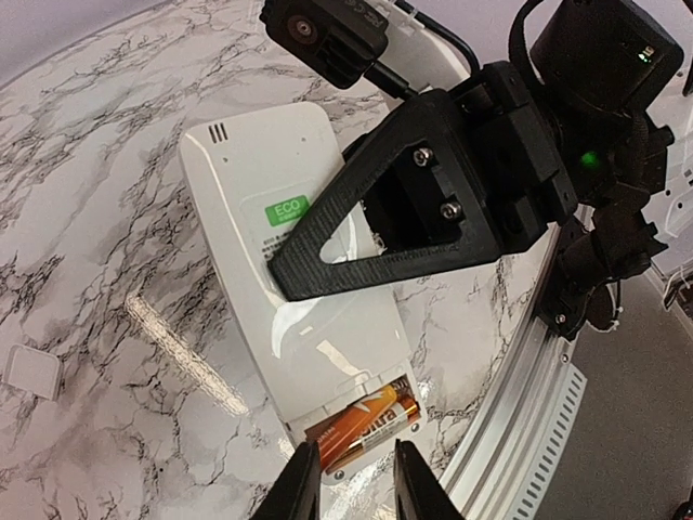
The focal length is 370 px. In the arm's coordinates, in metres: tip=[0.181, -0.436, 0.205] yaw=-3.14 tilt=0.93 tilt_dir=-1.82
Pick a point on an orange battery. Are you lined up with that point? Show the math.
Orange battery: pixel (360, 416)
Where the gripper would land if lowered straight down: (333, 454)
Offset right in the picture ≈ 0.009 m
Offset up in the picture ≈ 0.014 m
Picture right, in the arm's axes = (cos(yaw), sin(yaw)) = (cos(-3.14), sin(-3.14)) = (-1.000, -0.002)
Picture up, in the arm's axes = (-sin(yaw), cos(yaw)) = (0.002, -1.000)
Move = offset right × picture right + offset up × picture up = 0.009 × (-1.000, -0.002) + 0.014 × (0.002, -1.000) = (-0.009, -0.014) m
Goal = tip + move = (0.181, -0.436) + (-0.009, -0.014) = (0.172, -0.450) m
Distance to move = √((-0.009)² + (-0.014)²) = 0.017 m
Lined up (within 0.02 m)? 0.017 < 0.02, so yes
